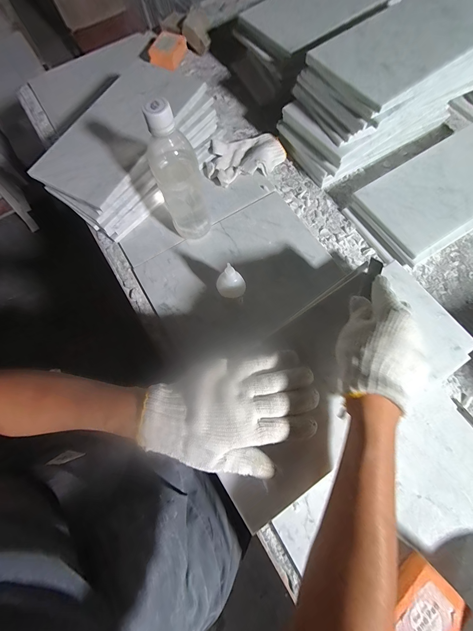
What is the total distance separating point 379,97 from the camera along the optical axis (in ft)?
1.180

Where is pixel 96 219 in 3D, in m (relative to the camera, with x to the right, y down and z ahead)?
(-0.229, -0.158, 0.421)

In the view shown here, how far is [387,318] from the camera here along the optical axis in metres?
0.240

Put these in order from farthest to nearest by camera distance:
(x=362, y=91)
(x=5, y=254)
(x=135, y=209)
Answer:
(x=5, y=254) > (x=135, y=209) > (x=362, y=91)

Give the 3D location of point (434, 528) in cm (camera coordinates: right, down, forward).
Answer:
(25.1, 26.9, 32.5)

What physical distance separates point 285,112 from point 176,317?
42.2 centimetres

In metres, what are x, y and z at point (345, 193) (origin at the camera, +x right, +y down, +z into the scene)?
(0.213, -0.238, 0.504)

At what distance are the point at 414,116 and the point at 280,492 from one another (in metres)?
0.635

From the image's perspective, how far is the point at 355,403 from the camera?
8.88 inches

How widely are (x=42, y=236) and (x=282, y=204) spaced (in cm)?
149.7

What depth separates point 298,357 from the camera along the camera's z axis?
0.924ft

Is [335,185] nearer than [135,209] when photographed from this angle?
No

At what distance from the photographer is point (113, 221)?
0.437 metres

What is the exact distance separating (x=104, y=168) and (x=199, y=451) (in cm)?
43.7

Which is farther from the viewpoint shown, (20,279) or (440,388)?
(20,279)

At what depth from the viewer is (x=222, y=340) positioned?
1.380 feet

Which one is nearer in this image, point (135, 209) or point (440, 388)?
point (440, 388)

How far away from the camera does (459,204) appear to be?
43.8 centimetres

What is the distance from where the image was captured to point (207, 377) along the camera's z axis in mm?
266

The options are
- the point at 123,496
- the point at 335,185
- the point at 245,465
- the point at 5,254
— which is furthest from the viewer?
the point at 5,254

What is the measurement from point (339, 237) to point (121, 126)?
1.380 feet

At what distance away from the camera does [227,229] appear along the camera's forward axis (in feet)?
1.539

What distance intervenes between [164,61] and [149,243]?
18.17 inches
